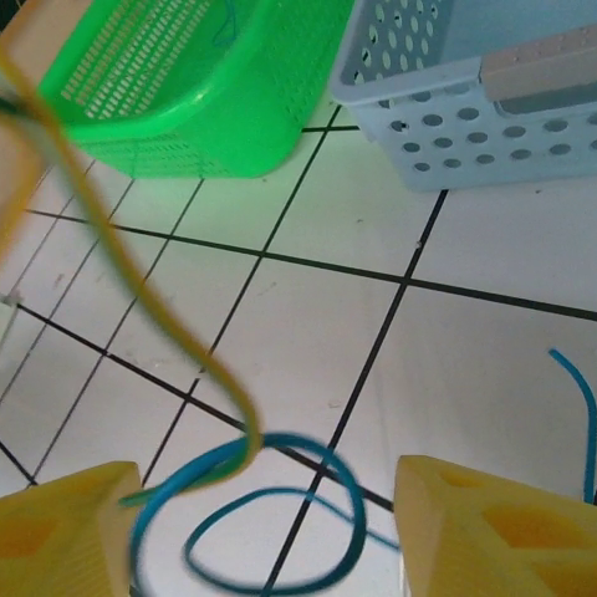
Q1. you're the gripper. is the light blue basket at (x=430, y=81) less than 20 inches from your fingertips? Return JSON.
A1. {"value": true}

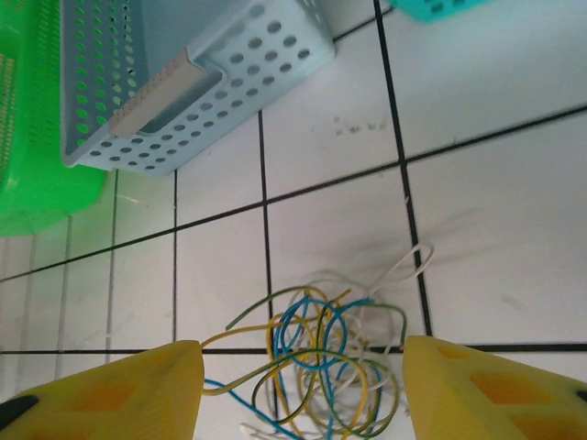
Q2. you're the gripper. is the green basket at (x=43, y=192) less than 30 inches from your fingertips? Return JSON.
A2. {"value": true}

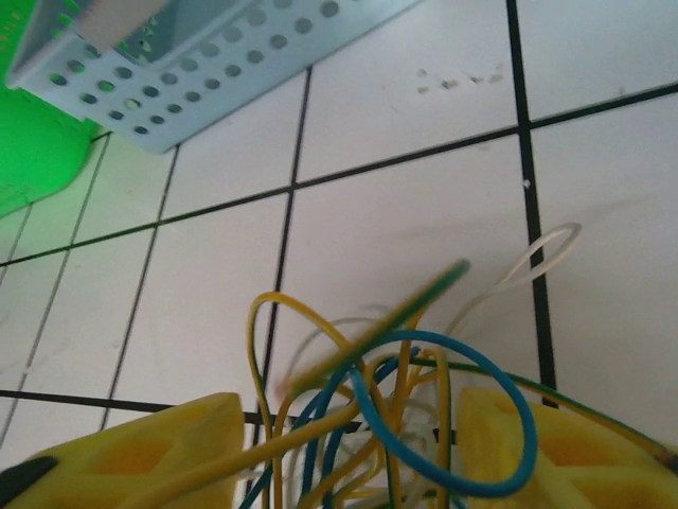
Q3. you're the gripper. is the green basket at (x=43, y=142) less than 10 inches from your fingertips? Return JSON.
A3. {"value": false}

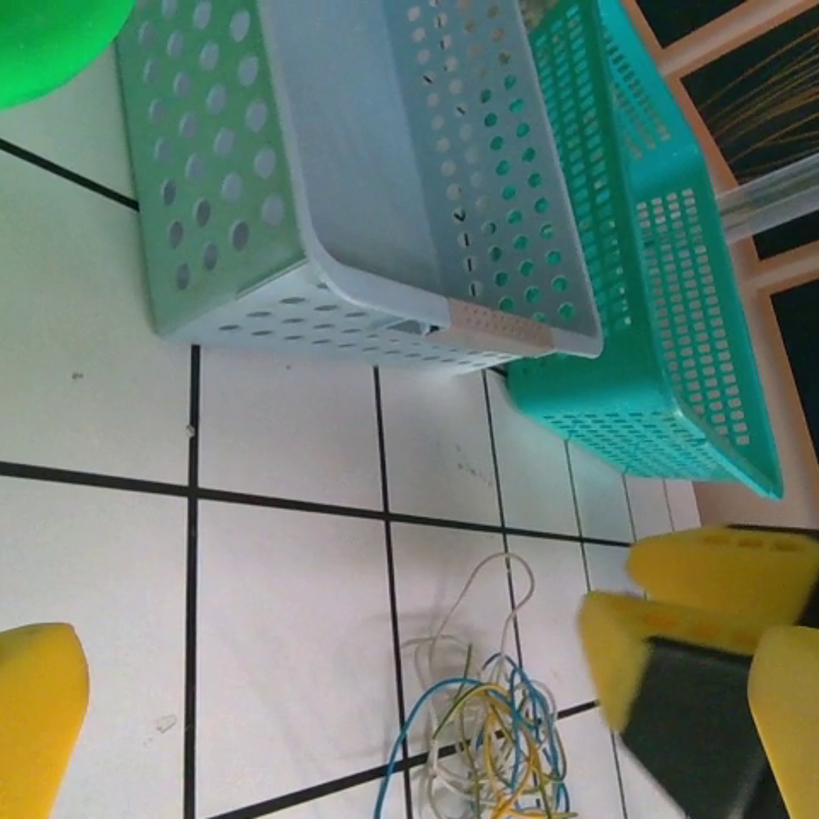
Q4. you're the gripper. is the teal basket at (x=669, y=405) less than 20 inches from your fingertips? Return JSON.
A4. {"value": true}

